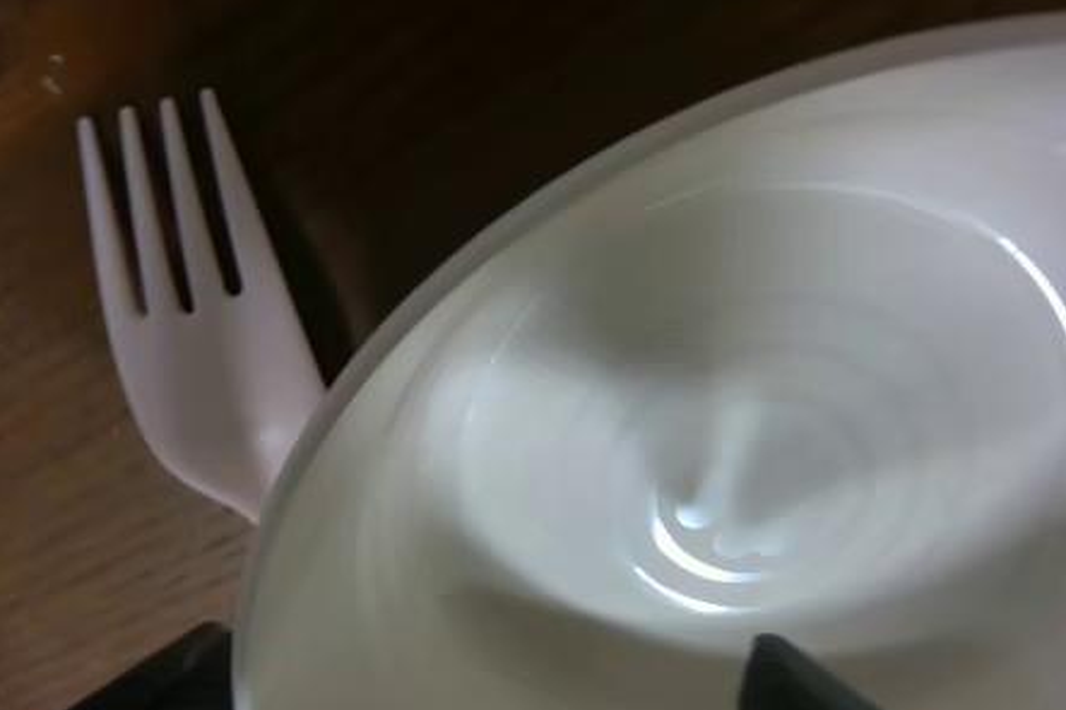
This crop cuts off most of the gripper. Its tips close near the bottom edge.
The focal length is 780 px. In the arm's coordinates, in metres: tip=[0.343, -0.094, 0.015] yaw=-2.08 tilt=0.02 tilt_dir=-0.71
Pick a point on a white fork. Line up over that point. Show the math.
White fork: pixel (215, 362)
Going straight down, the gripper lands at: (483, 584)
Offset right in the image ≈ -0.034 m
Offset up in the image ≈ 0.036 m
Image right, in the arm's axes = (cos(yaw), sin(yaw)) = (cos(-2.08), sin(-2.08)) = (-0.487, -0.873)
Image up, in the arm's axes = (-sin(yaw), cos(yaw)) = (0.873, -0.487)
Move = offset right × image right + offset up × image up = -0.034 × (-0.487, -0.873) + 0.036 × (0.873, -0.487) = (0.048, 0.012) m
New position = tip + move = (0.343, -0.094) + (0.048, 0.012) = (0.391, -0.082) m
Distance to move = √(0.048² + 0.012²) = 0.049 m
Lined up before moving (within 0.02 m)? 0.049 ≥ 0.02, so no
